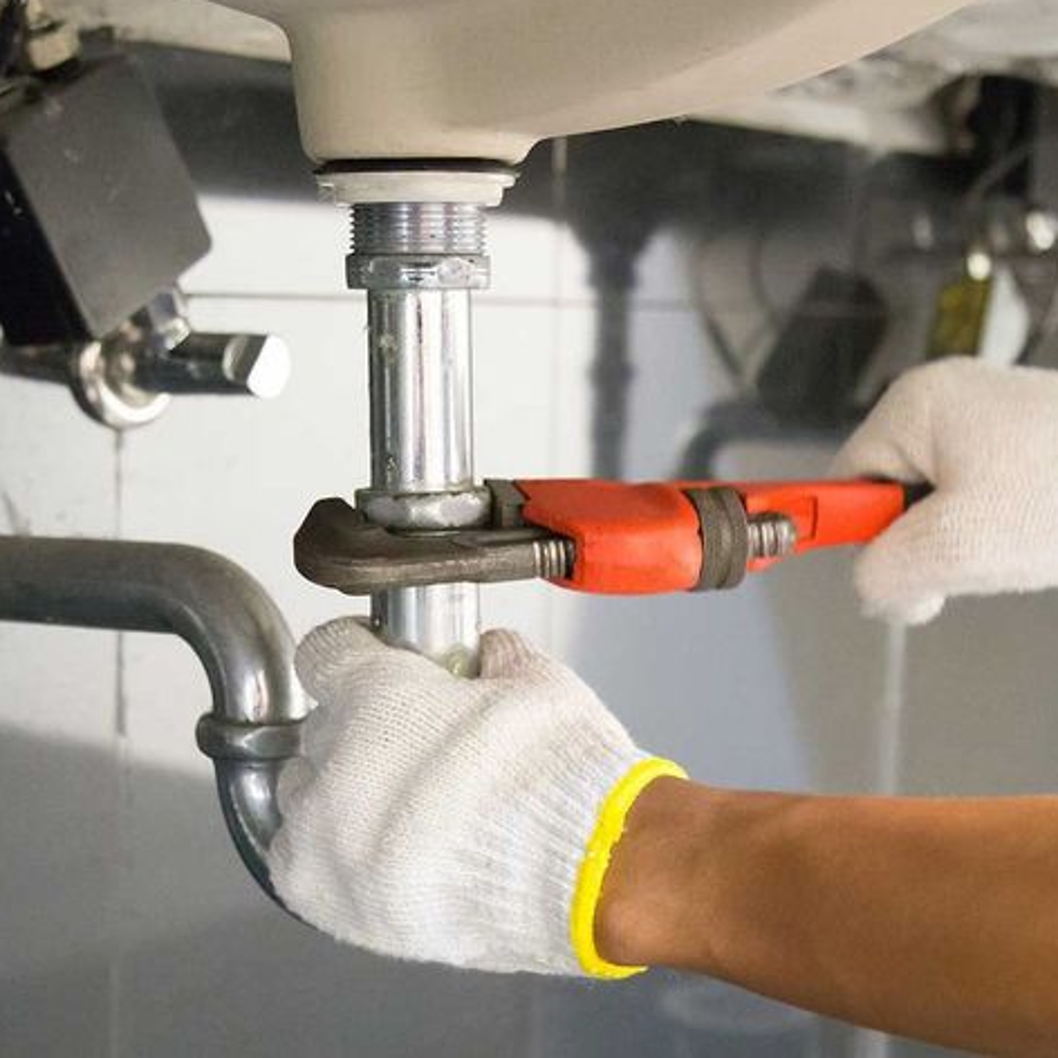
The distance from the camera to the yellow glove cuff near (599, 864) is 28.8 inches.
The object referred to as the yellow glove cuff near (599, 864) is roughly 2.4 inches long.
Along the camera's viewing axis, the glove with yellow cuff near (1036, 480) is 38.6 inches out.
